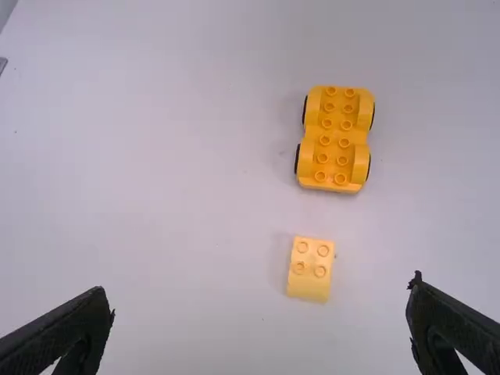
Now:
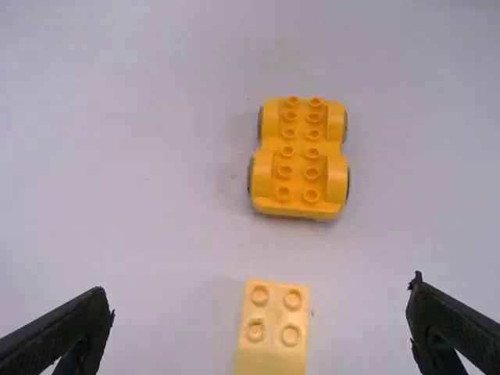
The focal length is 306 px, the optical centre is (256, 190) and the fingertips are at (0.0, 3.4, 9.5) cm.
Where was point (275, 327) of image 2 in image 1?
[311, 266]
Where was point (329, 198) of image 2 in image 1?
[353, 181]
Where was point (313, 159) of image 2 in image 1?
[344, 148]
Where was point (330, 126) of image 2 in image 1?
[360, 118]
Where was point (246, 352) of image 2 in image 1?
[293, 280]
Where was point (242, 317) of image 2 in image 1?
[291, 259]
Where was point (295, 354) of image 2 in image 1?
[323, 282]
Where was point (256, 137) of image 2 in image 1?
[301, 120]
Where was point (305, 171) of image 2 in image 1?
[338, 158]
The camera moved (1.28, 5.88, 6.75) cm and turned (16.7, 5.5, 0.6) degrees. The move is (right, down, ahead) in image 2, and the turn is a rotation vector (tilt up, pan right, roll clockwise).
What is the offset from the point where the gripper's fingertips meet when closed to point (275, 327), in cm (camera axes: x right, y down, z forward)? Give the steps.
In image 1: (311, 266)
Lens distortion: small
Without the rotation = (311, 266) rotated by (-16.7, -5.5, -0.6) degrees = (287, 369)
Shift in y = 369 - 327 = 42 px
Pixels from centre = 369 - 190 = 179 px
Depth = (focal length * move down - pixels from centre * move ahead) / shift = (306 * 5.88 - 179 * 6.75) / 42 = (1799.28 - 1208.25) / 42 = 591.03 / 42 = 14.1 cm
Right of the camera = (x - centre x) * depth / focal length = (275 - 256) * 14.1 / 306 = 0.9 cm
Down from the camera = (y - centre y) * depth / focal length = (327 - 190) * 14.1 / 306 = 6.3 cm
Offset = (right, down, depth) - fingertips = (0.9, 6.3, 14.1) - (0.0, 3.4, 9.5) = (0.9, 2.9, 4.6) cm
Would the fingertips close on that exact spot? no
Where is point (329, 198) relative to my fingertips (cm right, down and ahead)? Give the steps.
In image 1: (353, 181)
Lens distortion: small
Without the rotation = (353, 181) rotated by (-16.7, -5.5, -0.6) degrees = (324, 270)
Shift in y = 270 - 198 = 72 px
Pixels from centre = 270 - 190 = 80 px
Depth = (focal length * move down - pixels from centre * move ahead) / shift = (306 * 5.88 - 80 * 6.75) / 72 = (1799.28 - 540) / 72 = 1259.28 / 72 = 17.5 cm
Right of the camera = (x - centre x) * depth / focal length = (329 - 256) * 17.5 / 306 = 4.2 cm
Down from the camera = (y - centre y) * depth / focal length = (198 - 190) * 17.5 / 306 = 0.5 cm
Offset = (right, down, depth) - fingertips = (4.2, 0.5, 17.5) - (0.0, 3.4, 9.5) = (4.2, -2.9, 8.0) cm
Would the fingertips close on that exact spot? no
